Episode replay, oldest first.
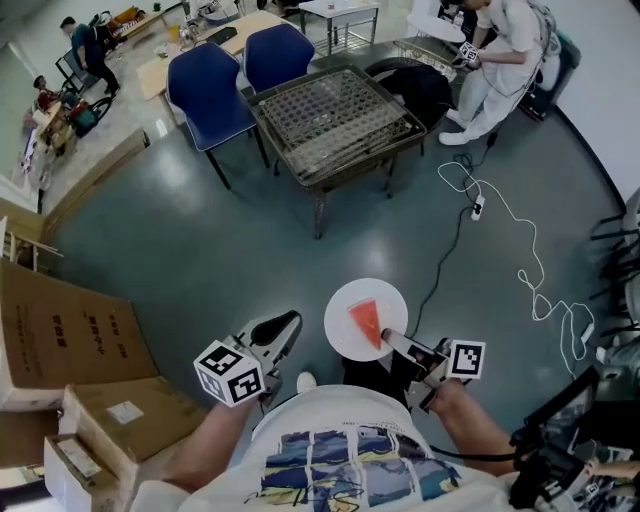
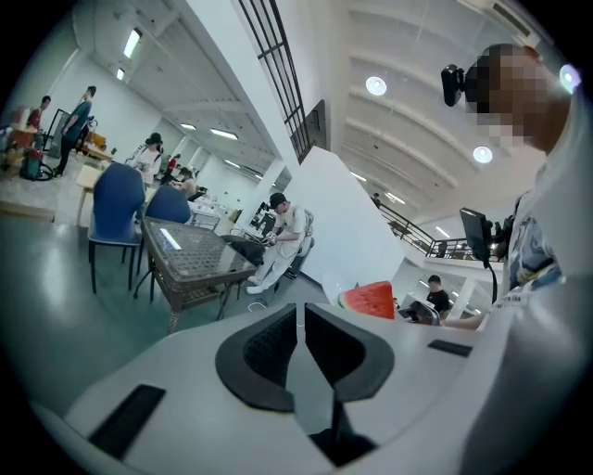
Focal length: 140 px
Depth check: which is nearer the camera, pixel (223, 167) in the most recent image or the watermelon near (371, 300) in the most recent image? Pretty sure it's the watermelon near (371, 300) in the most recent image.
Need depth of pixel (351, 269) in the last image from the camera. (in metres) Roughly 3.55 m from the viewpoint.
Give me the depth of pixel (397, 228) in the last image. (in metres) About 4.91 m.
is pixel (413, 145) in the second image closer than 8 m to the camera yes
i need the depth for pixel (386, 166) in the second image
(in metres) Estimated at 5.63 m.
